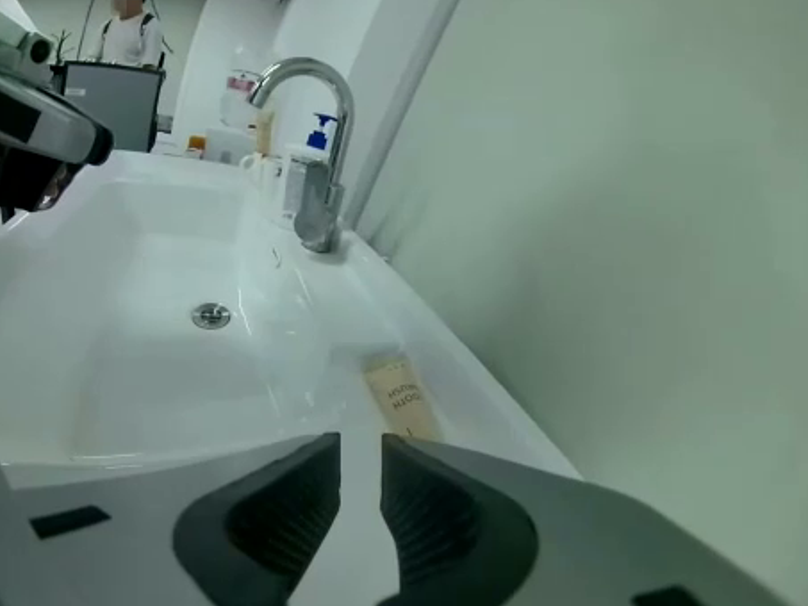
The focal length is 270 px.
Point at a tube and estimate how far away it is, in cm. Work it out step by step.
Pixel: (404, 400)
Edges: (381, 411), (422, 390)
Span in pixels = √((422 - 381)² + (411 - 390)²) = 46 px
Actual span ≈ 4.2 cm
Distance from the camera = focal length · actual span / span in pixels = 270 · 4.2 / 46 = 24.7 cm
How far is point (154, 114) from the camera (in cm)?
75.0
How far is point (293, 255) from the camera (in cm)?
39.1
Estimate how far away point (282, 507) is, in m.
0.071
